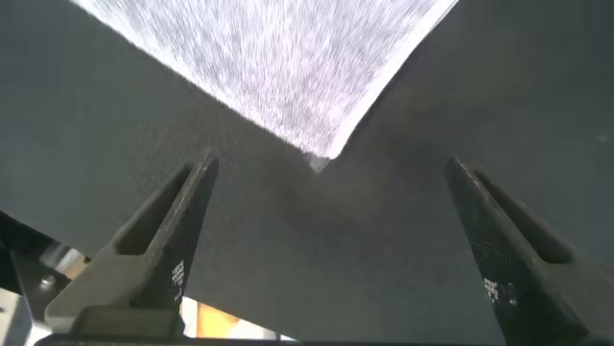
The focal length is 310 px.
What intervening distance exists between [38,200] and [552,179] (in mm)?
342

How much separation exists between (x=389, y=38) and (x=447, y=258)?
0.532ft

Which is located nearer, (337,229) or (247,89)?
(247,89)

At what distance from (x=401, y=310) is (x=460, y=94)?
0.590 ft

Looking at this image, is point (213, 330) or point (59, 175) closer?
point (59, 175)

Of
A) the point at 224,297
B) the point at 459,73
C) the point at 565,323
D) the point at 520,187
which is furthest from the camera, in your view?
the point at 224,297

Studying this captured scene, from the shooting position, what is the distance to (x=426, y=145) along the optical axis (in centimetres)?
18.7

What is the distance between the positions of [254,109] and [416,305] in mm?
203

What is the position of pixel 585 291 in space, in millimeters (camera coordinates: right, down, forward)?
(63, 26, 69)

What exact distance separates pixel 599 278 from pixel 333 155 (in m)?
0.126

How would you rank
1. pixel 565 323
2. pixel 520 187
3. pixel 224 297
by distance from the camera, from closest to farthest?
pixel 565 323 → pixel 520 187 → pixel 224 297

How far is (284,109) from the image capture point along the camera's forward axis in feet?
0.565

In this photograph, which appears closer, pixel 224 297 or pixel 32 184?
pixel 32 184

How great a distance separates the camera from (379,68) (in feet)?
0.528

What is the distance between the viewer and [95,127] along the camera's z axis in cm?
18.6

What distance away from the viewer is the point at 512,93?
0.171 meters

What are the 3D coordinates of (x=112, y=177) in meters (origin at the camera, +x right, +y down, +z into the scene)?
(-0.126, 0.001, 0.203)

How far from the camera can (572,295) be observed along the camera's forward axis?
0.069m

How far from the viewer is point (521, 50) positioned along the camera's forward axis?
16.0 centimetres

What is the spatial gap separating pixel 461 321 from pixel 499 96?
0.193m

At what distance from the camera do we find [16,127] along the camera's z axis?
18.7cm

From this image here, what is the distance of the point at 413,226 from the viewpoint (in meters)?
0.216

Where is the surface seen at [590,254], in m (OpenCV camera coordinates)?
(0.209, 0.057, 0.225)
